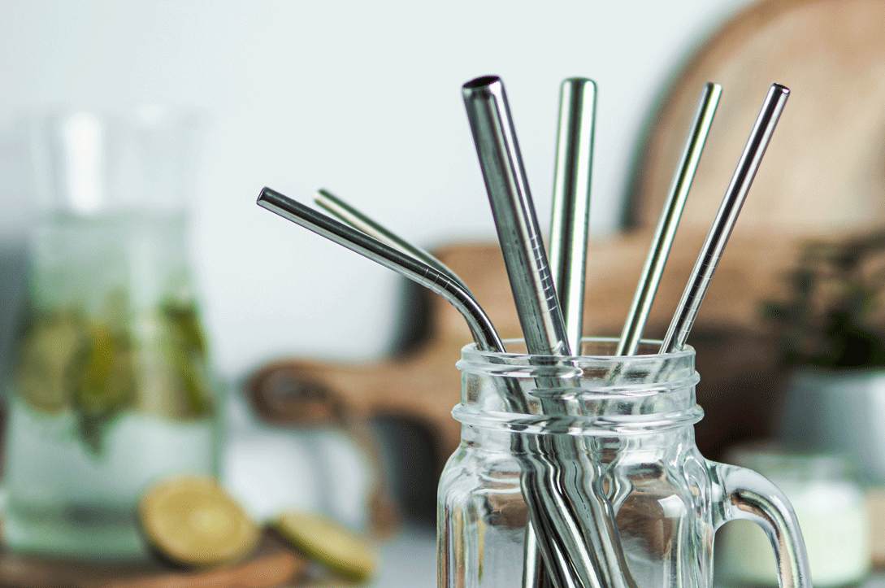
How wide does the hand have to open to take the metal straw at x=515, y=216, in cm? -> Approx. 1.0 cm.
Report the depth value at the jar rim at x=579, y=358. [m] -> Approx. 0.371 m.
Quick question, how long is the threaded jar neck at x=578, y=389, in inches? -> Approx. 2.6 in.
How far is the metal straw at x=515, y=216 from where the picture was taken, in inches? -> Approx. 13.8 in.
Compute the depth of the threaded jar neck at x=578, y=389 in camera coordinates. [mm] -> Approx. 371 mm.
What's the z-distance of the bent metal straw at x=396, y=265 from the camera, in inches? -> Approx. 14.1 in.
